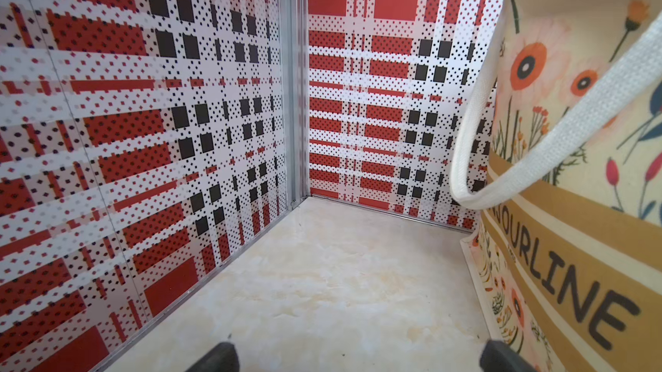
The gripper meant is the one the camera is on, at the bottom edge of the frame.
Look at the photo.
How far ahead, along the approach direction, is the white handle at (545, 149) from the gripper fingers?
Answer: 0.076 metres
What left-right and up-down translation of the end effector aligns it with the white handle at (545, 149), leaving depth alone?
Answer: right: 0.101 metres, then up: 0.052 metres
